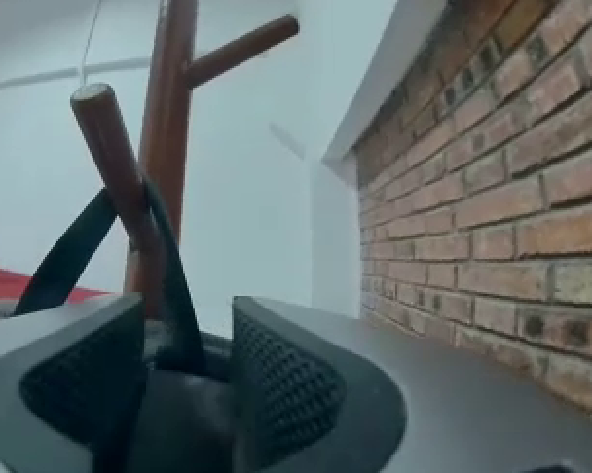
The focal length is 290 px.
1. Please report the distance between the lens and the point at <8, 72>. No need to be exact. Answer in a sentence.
The point at <8, 72> has a depth from the camera of 123 centimetres.
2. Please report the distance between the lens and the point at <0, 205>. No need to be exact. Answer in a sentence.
The point at <0, 205> has a depth from the camera of 123 centimetres.
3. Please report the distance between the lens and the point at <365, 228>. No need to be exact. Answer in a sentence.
The point at <365, 228> has a depth from the camera of 123 centimetres.
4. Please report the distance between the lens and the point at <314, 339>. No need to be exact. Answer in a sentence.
The point at <314, 339> has a depth from the camera of 8 centimetres.
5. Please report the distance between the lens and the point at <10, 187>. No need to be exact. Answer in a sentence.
The point at <10, 187> has a depth from the camera of 124 centimetres.
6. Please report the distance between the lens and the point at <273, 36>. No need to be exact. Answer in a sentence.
The point at <273, 36> has a depth from the camera of 18 centimetres.
